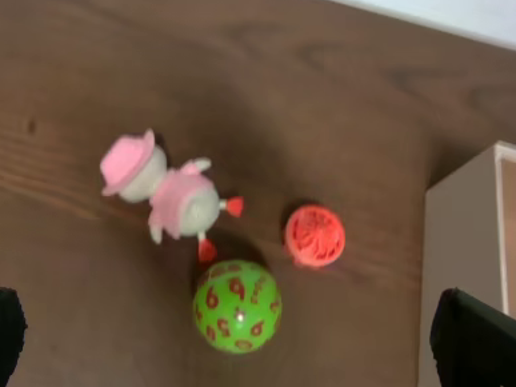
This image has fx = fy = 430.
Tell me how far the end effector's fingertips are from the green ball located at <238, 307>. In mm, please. 213
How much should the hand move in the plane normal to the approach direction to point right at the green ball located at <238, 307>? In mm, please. right 12, down 149
